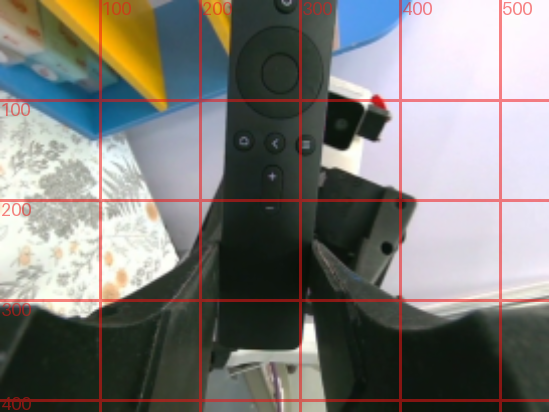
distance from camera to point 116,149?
Around 23.7 inches.

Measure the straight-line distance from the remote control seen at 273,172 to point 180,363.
Around 2.9 inches.

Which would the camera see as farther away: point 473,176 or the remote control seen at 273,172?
Point 473,176.

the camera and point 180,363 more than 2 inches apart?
Yep.

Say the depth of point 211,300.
Around 5.0 inches.

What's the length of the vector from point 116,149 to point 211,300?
Around 21.9 inches.

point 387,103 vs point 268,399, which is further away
Point 268,399.

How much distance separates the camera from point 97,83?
Around 20.5 inches.

